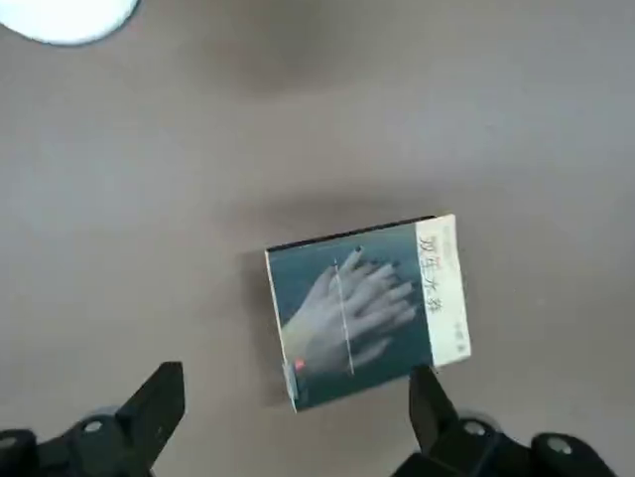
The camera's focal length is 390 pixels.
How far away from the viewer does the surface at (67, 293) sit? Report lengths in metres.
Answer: The surface at (67, 293) sits 0.344 m from the camera.
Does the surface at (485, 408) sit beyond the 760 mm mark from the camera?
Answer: no
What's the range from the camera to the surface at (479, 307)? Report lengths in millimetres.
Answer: The z-distance from the camera to the surface at (479, 307) is 456 mm.
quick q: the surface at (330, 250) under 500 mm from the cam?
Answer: yes
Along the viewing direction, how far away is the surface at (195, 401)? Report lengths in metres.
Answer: Seen from the camera, the surface at (195, 401) lies at a depth of 0.385 m.
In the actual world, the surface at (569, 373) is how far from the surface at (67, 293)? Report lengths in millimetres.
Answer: The 3D distance between the surface at (569, 373) and the surface at (67, 293) comes to 589 mm.
